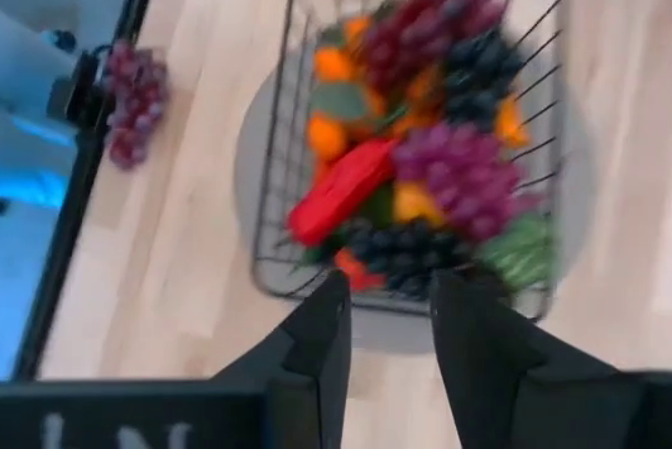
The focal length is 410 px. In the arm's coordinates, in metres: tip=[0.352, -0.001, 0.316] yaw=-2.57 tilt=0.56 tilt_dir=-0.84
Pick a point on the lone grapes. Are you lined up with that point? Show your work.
Lone grapes: at (133, 100)
Spot straight below the gripper: (385, 296)
Error right in the picture ~ -0.270 m
Error up in the picture ~ 0.211 m
Picture right, in the arm's axes = (cos(yaw), sin(yaw)) = (cos(-2.57), sin(-2.57)) = (-0.841, -0.541)
Picture up, in the arm's axes = (-sin(yaw), cos(yaw)) = (0.541, -0.841)
Move = error right * picture right + error up * picture up = -0.270 * (-0.841, -0.541) + 0.211 * (0.541, -0.841) = (0.341, -0.031) m
New position = tip + move = (0.352, -0.001) + (0.341, -0.031) = (0.693, -0.032) m
Length of the move = sqrt(0.341**2 + (-0.031)**2) = 0.342 m
Lined up (within 0.02 m)? 0.342 >= 0.02, so no
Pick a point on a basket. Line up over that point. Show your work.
Basket: at (270, 252)
Spot straight below the gripper: (385, 296)
Error right in the picture ~ -0.122 m
Error up in the picture ~ 0.047 m
Picture right, in the arm's axes = (cos(yaw), sin(yaw)) = (cos(-2.57), sin(-2.57)) = (-0.841, -0.541)
Picture up, in the arm's axes = (-sin(yaw), cos(yaw)) = (0.541, -0.841)
Move = error right * picture right + error up * picture up = -0.122 * (-0.841, -0.541) + 0.047 * (0.541, -0.841) = (0.128, 0.026) m
New position = tip + move = (0.352, -0.001) + (0.128, 0.026) = (0.480, 0.025) m
Length of the move = sqrt(0.128**2 + 0.026**2) = 0.131 m
Already lined up (within 0.02 m)? 0.131 >= 0.02, so no
